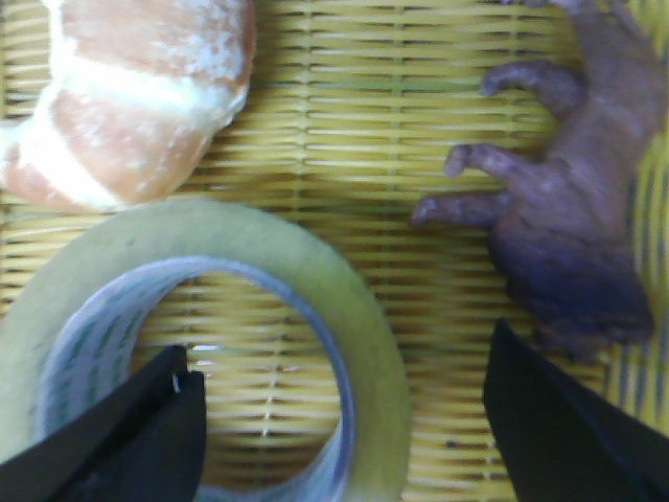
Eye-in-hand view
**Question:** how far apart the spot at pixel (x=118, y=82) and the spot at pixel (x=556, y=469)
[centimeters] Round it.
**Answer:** 14

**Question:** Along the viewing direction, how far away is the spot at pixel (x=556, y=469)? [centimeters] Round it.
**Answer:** 8

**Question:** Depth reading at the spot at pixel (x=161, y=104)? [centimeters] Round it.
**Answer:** 14

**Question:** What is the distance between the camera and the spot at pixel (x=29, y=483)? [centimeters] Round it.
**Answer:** 7

